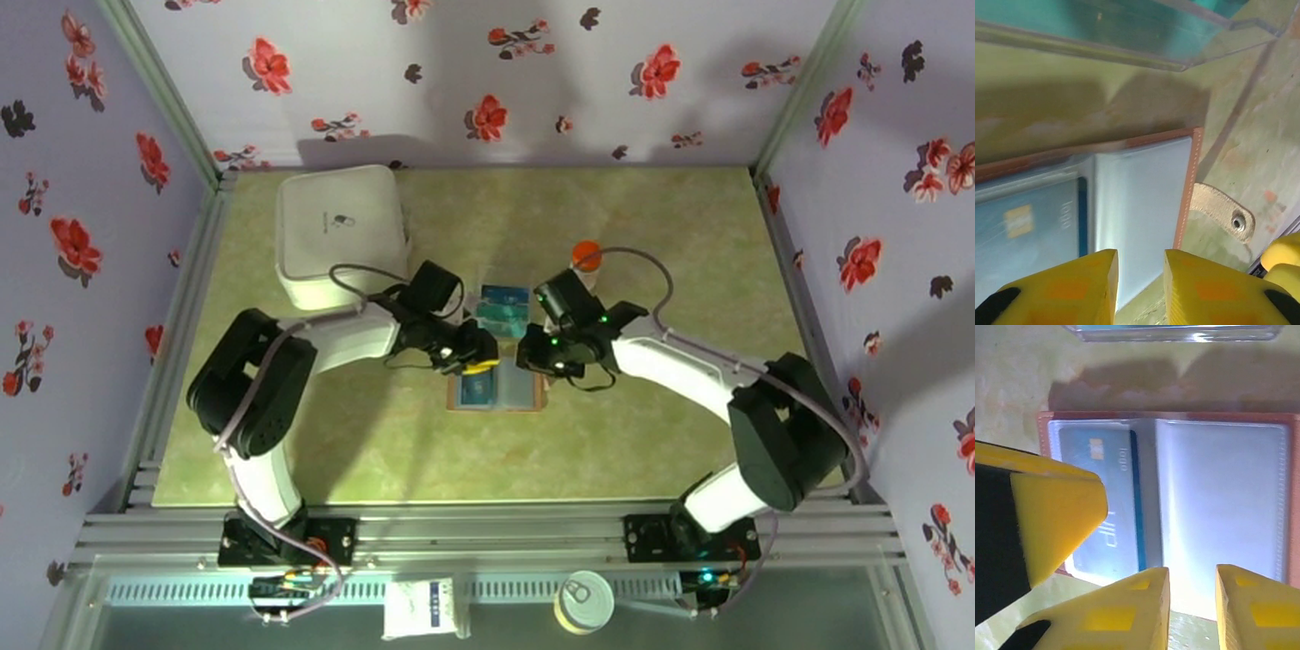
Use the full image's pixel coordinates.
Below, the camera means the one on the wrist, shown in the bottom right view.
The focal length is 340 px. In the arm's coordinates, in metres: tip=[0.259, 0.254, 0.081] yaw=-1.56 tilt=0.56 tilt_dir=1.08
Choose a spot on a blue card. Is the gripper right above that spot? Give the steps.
Blue card: at (1121, 507)
Where the gripper would land: (1255, 515)
Error right in the picture ≈ -0.070 m
Error up in the picture ≈ -0.005 m (measured parallel to the ground, though from here the point appears above the landing spot)
Picture right, in the arm's axes = (cos(yaw), sin(yaw)) = (cos(-1.56), sin(-1.56)) = (0.011, -1.000)
Picture up, in the arm's axes = (-sin(yaw), cos(yaw)) = (1.000, 0.011)
Move = error right × picture right + error up × picture up = -0.070 × (0.011, -1.000) + (-0.005) × (1.000, 0.011) = (-0.006, 0.070) m
New position = tip + move = (0.259, 0.254) + (-0.006, 0.070) = (0.253, 0.324) m
Distance to move = √((-0.006)² + 0.070²) = 0.070 m
Lined up (within 0.02 m)? 0.070 ≥ 0.02, so no
